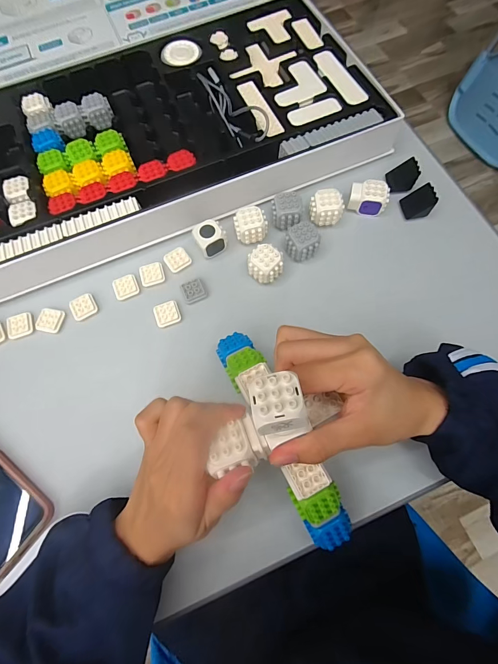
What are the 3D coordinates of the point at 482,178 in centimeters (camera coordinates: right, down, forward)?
(81.3, -53.4, 113.6)

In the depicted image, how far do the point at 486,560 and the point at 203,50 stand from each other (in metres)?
1.193

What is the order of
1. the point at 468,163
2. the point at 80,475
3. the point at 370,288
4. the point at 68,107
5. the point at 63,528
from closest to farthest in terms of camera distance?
1. the point at 63,528
2. the point at 80,475
3. the point at 370,288
4. the point at 68,107
5. the point at 468,163

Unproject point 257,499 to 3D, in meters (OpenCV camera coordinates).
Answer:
(0.008, 0.164, 0.320)

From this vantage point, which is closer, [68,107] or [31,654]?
[31,654]

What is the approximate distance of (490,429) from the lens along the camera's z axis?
0.236m

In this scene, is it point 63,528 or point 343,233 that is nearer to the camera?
point 63,528

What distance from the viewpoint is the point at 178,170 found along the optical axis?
0.389m

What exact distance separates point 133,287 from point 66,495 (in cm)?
23.0

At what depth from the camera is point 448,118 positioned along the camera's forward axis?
121.4 centimetres

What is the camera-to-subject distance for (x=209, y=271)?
392 mm

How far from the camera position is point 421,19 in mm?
1380

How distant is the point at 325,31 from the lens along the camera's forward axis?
455 millimetres

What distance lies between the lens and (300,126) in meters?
0.399

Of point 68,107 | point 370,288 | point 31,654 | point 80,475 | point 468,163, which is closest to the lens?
point 31,654

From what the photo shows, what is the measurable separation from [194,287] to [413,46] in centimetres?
164.6

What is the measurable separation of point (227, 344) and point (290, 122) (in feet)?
0.951

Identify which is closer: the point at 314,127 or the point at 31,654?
the point at 31,654

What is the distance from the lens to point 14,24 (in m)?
0.547

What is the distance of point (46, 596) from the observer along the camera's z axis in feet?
0.785

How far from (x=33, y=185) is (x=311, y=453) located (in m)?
0.437

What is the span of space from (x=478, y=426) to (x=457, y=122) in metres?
1.416

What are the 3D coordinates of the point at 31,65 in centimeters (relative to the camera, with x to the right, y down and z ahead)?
(-34.4, -42.2, 51.6)
